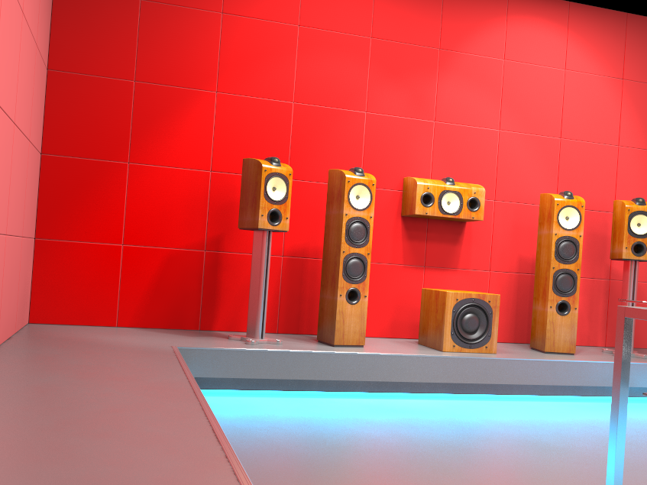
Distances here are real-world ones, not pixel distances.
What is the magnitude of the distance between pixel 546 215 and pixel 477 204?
450mm

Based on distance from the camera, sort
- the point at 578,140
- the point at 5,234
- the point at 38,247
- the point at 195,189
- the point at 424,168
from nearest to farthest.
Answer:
the point at 5,234
the point at 38,247
the point at 195,189
the point at 424,168
the point at 578,140

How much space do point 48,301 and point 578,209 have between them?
333cm

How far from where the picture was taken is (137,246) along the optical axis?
13.5 feet

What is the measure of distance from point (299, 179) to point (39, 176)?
5.19ft

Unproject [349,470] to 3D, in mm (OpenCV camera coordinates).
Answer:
(91, 806, 2377)

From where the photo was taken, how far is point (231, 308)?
4272mm

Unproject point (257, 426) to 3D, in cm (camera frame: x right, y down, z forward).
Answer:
(-28, 80, 291)

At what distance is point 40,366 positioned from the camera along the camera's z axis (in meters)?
2.57

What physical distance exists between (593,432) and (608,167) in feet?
8.08

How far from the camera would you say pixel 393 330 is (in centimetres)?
459

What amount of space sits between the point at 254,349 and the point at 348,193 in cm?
105

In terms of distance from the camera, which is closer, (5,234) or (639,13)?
(5,234)

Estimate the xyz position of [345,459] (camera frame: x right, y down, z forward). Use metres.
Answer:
(0.08, 0.81, 2.51)

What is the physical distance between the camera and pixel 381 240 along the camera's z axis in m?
4.57

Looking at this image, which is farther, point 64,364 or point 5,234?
point 5,234

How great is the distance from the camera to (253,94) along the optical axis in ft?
14.2

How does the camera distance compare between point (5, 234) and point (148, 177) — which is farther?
point (148, 177)

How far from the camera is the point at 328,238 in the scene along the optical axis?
4035 mm

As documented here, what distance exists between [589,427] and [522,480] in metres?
1.16

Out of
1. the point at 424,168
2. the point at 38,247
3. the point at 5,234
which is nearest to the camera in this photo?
the point at 5,234

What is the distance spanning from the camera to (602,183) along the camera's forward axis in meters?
5.07

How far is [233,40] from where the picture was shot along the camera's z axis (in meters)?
4.29
